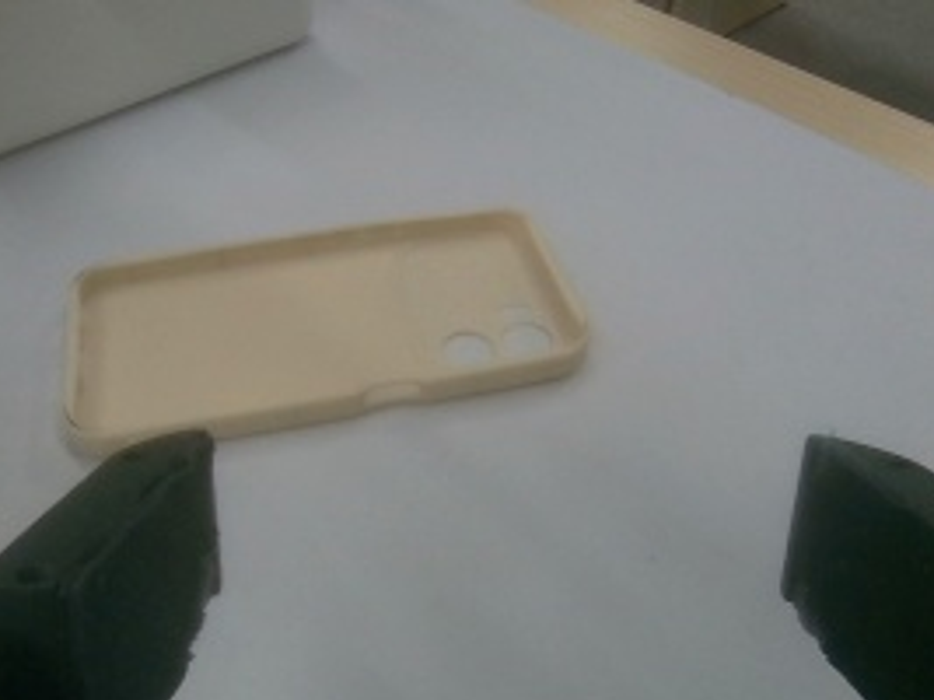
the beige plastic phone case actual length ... 17 cm
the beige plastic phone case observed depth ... 26 cm
